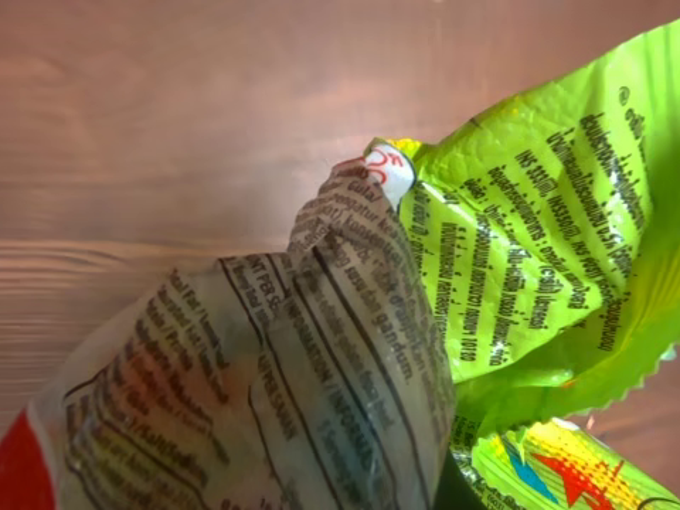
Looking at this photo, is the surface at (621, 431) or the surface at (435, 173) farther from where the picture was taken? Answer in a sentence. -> For the surface at (621, 431) versus the surface at (435, 173), the deeper object is the surface at (621, 431).
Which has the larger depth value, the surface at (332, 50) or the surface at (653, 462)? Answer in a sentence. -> Comparing the surface at (332, 50) with the surface at (653, 462), the object at greater depth is the surface at (653, 462).
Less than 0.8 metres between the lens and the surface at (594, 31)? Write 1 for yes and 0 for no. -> 1
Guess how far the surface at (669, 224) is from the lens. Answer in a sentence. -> The z-distance from the camera to the surface at (669, 224) is 0.084 metres.
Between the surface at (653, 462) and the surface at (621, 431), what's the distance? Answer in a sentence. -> The real-world distance between the surface at (653, 462) and the surface at (621, 431) is approximately 0.050 metres.
